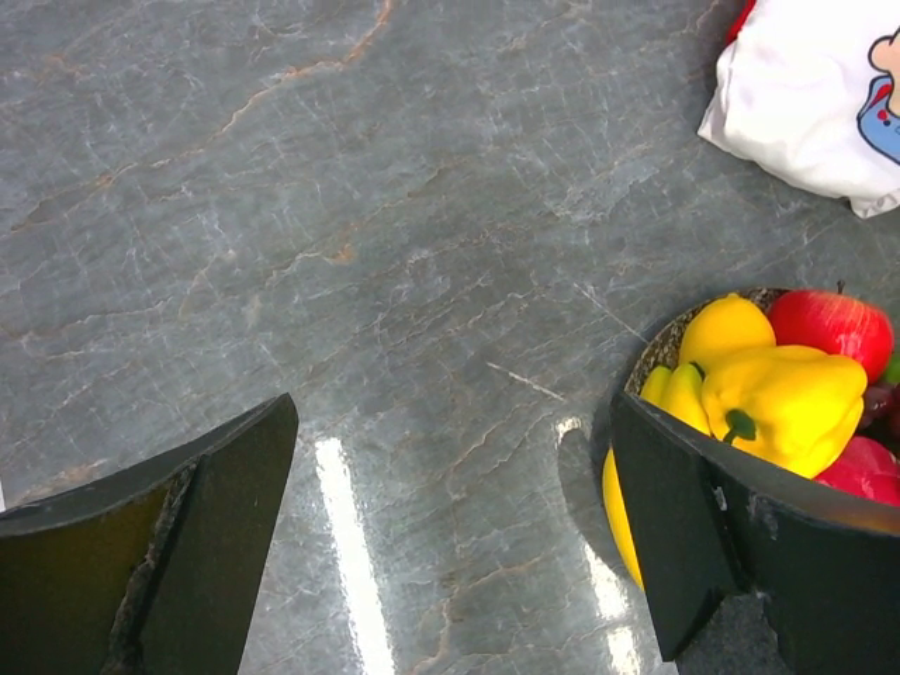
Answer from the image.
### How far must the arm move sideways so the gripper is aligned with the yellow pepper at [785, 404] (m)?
0.180 metres to the right to line up with the yellow pepper at [785, 404].

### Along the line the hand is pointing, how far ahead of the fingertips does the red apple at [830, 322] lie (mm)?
That'd be 163 millimetres.

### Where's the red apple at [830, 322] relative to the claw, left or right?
Right, as far as I can tell.

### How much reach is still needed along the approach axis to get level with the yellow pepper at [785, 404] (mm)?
Around 82 millimetres to go.

